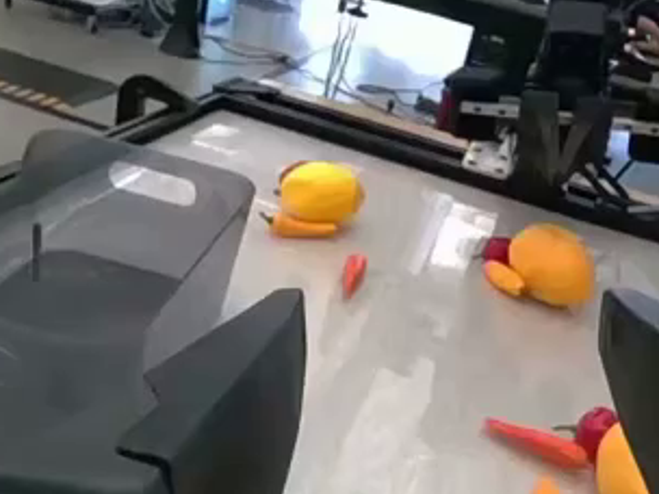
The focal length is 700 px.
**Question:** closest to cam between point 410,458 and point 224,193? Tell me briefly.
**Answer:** Point 410,458, by the look of it.

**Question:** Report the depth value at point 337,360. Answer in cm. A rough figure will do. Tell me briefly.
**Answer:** Approximately 42 cm.

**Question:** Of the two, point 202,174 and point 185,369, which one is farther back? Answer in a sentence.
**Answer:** The farther one is point 202,174.

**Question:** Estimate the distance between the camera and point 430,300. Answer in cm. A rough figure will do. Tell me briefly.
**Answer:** Estimated at 51 cm.

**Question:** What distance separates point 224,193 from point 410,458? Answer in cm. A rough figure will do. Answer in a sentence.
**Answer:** I'd say 19 cm.

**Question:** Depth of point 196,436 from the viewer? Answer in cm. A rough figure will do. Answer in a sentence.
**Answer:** That's 7 cm.

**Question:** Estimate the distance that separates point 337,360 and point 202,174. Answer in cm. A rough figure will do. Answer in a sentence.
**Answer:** It comes to 14 cm.

